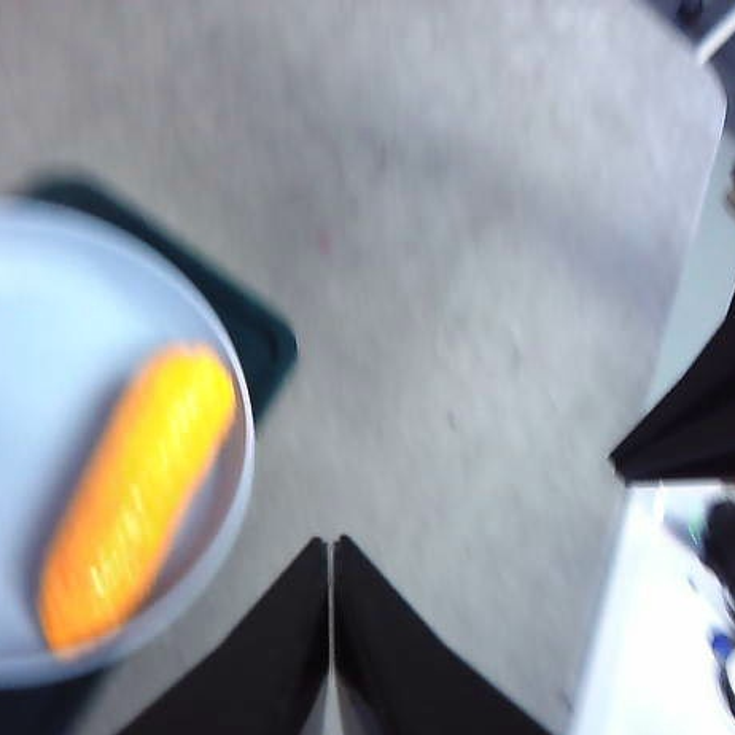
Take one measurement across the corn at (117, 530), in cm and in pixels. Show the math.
Physical span ~ 14.6 cm
Opposite edges: (55, 655), (209, 347)
Span in the image = sqrt((209 - 55)**2 + (655 - 347)**2) = 344 px
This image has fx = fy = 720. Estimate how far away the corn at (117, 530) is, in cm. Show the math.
Depth = focal length * physical span / span in the image = 720 * 14.6 / 344 = 30.6 cm
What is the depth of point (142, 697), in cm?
31.8
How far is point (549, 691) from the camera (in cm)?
40.0
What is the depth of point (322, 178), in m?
0.470
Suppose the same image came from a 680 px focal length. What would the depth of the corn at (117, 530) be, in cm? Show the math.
Depth = focal length * physical span / span in the image = 680 * 14.6 / 344 = 28.9 cm
